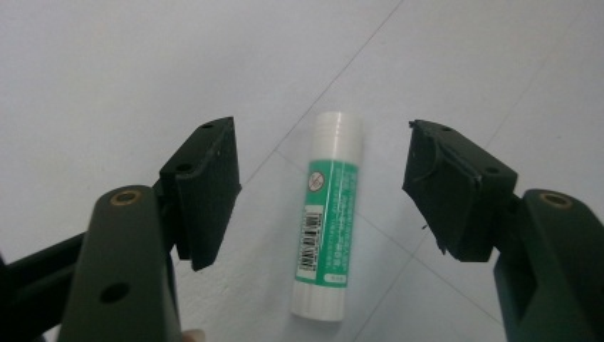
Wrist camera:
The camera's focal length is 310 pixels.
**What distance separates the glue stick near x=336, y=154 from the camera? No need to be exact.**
approximately 15 cm

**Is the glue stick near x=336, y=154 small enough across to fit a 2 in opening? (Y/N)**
Y

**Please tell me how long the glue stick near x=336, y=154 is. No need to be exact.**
approximately 9 cm

